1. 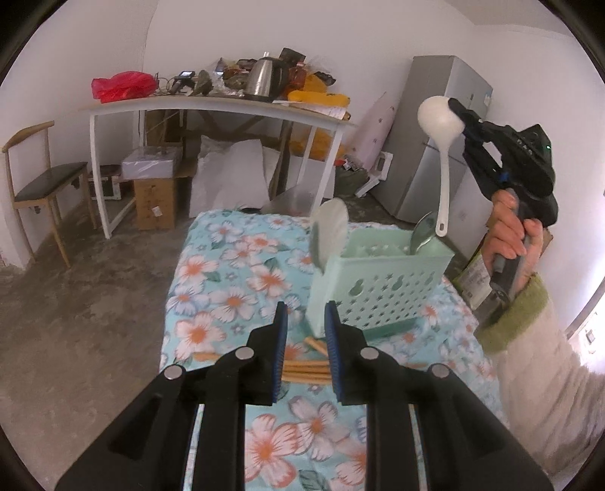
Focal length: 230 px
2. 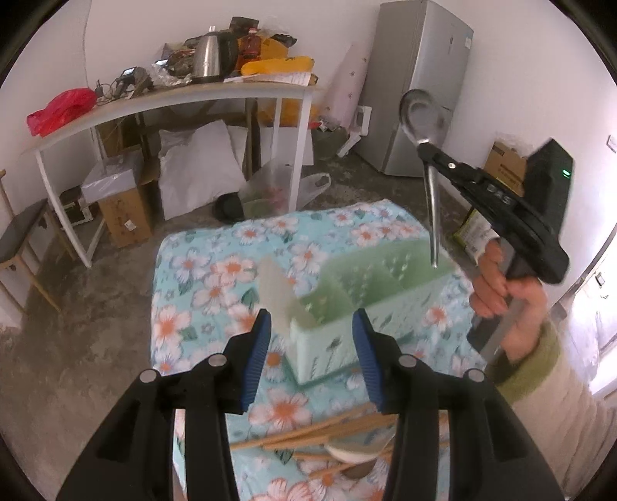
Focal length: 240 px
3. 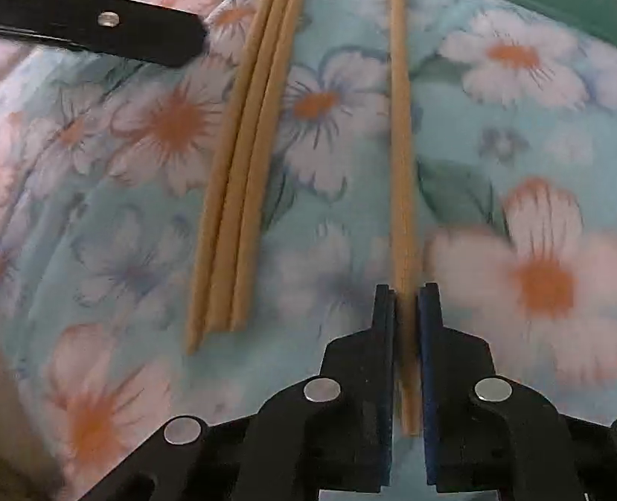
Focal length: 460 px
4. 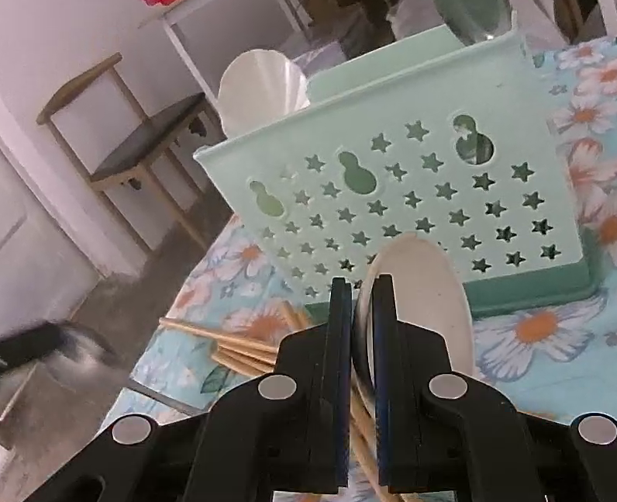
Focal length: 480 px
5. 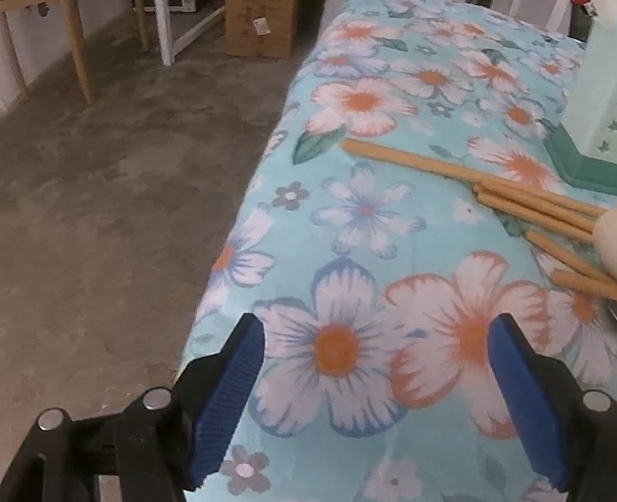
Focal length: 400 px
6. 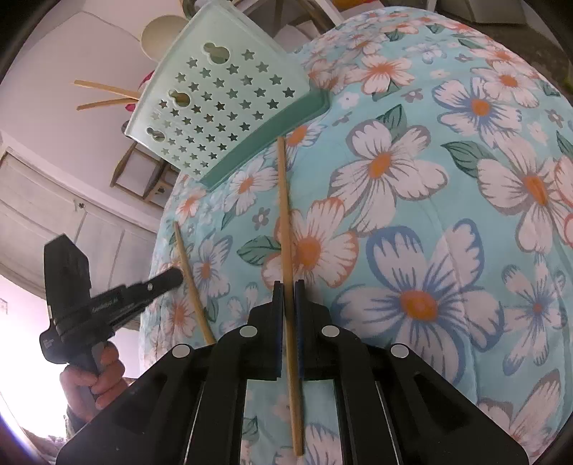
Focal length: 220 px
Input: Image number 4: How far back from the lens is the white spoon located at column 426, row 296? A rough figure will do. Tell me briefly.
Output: Roughly 13 cm.
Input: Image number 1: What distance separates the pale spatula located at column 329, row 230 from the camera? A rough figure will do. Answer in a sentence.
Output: I'd estimate 25 cm.
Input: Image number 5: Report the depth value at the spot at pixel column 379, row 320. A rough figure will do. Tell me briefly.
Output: 15 cm or so.
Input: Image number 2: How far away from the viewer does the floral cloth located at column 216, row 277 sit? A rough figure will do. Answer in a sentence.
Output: It's 35 cm away.
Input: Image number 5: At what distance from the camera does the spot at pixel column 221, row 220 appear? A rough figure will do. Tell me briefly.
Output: Looks like 80 cm.
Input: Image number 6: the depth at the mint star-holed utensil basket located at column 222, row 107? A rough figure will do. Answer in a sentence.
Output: It's about 17 cm away.
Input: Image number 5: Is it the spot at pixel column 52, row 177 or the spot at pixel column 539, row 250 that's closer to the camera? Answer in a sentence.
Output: The spot at pixel column 539, row 250 is the nearer one.
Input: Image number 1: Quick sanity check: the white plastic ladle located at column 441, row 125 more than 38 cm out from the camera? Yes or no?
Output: No.
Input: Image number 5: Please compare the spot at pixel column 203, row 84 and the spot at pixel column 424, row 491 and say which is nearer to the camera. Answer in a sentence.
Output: The spot at pixel column 424, row 491 is closest.
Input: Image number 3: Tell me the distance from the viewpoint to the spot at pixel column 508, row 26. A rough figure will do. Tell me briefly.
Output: Roughly 19 cm.
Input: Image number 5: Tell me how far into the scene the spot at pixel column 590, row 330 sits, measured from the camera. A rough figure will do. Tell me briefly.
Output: Looks like 14 cm.
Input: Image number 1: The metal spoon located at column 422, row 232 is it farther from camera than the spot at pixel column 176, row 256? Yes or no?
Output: No.
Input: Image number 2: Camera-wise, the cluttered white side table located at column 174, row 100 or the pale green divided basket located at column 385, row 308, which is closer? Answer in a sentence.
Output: The pale green divided basket is nearer.
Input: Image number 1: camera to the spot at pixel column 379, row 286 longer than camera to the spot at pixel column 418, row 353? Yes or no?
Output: No.
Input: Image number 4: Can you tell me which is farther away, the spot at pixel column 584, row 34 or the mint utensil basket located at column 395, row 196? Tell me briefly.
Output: Looks like the spot at pixel column 584, row 34.
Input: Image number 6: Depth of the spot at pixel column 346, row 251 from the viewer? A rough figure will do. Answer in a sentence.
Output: Its depth is about 11 cm.
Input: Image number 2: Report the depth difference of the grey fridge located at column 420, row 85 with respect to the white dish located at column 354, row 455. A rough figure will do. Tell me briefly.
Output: 107 cm behind.
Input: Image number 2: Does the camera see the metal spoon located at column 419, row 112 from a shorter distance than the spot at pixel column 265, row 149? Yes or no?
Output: Yes.
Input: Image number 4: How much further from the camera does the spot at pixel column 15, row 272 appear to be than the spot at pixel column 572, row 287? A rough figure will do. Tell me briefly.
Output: Looks like 138 cm.
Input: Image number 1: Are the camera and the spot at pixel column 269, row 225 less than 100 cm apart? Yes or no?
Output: Yes.
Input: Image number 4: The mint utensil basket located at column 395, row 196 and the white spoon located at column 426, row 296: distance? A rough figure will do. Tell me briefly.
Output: Around 10 cm, point to point.
